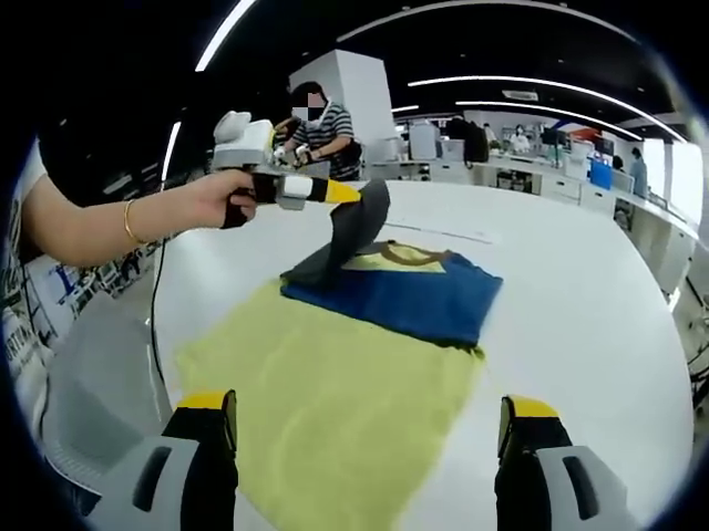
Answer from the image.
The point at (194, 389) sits 21.9 cm from the camera.
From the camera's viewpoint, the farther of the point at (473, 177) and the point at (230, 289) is the point at (473, 177).
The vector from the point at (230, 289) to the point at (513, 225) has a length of 65.7 cm.
